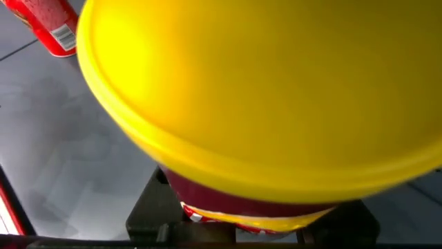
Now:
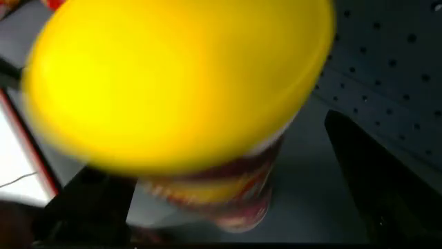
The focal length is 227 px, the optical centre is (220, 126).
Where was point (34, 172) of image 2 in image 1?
out of view
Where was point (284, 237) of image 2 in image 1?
out of view
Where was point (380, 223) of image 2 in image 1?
on the gripper
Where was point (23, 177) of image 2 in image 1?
out of view
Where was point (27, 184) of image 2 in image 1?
out of view
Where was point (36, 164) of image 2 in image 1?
out of view
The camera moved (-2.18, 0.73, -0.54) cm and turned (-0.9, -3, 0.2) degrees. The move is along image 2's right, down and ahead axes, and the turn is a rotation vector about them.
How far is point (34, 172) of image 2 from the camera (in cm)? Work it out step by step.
Match in image 1: out of view, so can't triangulate
Estimated depth ≈ 26.9 cm
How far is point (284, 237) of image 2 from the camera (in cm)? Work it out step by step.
Match in image 1: out of view, so can't triangulate
Estimated depth ≈ 20.1 cm
